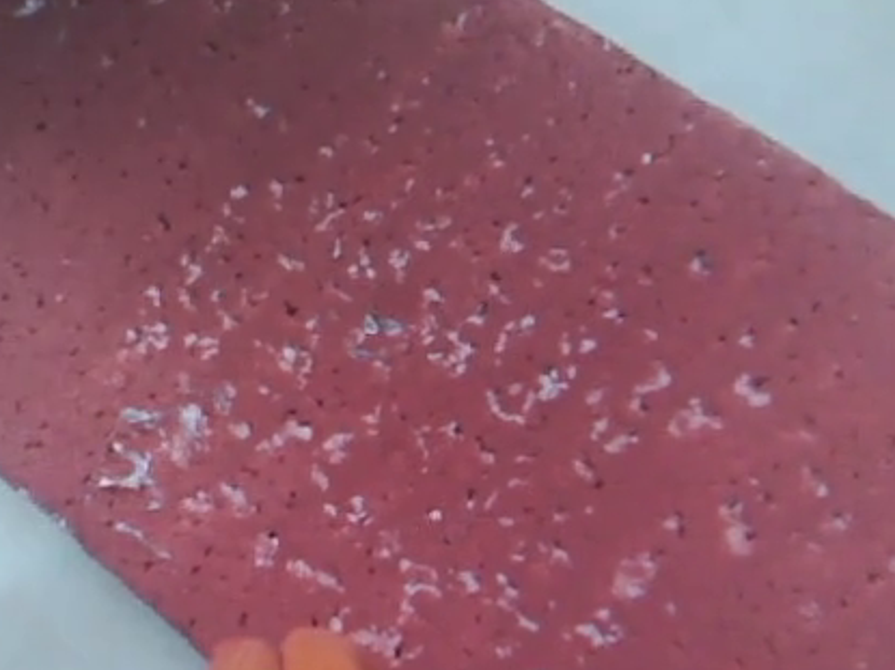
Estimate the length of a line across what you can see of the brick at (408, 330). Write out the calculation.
Physical size ≈ 11.7 cm
Edge pixels: (195, 636), (607, 46)
Apparent size = √((607 − 195)² + (636 − 46)²) = 720 px
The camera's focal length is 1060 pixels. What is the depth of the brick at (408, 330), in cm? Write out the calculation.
Distance = focal length × physical size / apparent size = 1060 × 11.7 / 720 = 17.2 cm
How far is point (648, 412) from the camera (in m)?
0.164
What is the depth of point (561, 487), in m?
0.164
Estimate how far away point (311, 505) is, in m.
0.170
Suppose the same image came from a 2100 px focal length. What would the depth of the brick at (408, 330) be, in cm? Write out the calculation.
Distance = focal length × physical size / apparent size = 2100 × 11.7 / 720 = 34.1 cm
